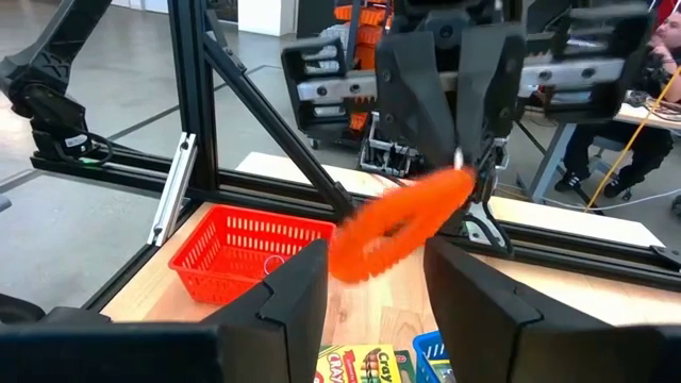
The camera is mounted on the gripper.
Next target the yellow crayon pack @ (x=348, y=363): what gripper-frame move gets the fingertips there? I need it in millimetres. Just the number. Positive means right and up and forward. (-5, -201, 143)
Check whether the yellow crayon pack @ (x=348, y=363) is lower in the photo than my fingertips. yes
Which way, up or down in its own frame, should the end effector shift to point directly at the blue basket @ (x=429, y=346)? down
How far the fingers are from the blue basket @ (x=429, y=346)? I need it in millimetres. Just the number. 229
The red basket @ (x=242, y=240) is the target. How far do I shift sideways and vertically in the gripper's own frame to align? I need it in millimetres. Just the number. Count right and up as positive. (-137, -152)
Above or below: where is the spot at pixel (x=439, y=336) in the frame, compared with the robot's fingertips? below
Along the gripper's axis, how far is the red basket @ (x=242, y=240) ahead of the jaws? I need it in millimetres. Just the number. 285
